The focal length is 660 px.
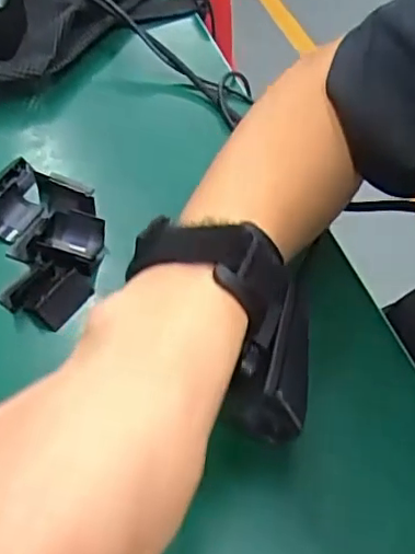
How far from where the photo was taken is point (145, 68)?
0.485 meters

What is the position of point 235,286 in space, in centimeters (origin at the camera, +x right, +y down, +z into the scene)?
(1.1, 0.3, 24.6)

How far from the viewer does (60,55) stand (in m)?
0.476

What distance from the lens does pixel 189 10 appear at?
0.543 m

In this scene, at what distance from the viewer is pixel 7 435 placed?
211 mm

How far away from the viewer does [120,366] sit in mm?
232

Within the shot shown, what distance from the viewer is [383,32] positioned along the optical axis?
0.306m

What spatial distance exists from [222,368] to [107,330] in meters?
0.044

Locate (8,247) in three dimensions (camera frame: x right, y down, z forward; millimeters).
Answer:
(-118, -18, 392)

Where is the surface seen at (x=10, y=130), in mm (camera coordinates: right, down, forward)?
(-147, -110, 482)

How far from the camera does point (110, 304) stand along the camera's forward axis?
0.252m

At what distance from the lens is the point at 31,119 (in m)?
0.483

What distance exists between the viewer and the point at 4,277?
0.381 m
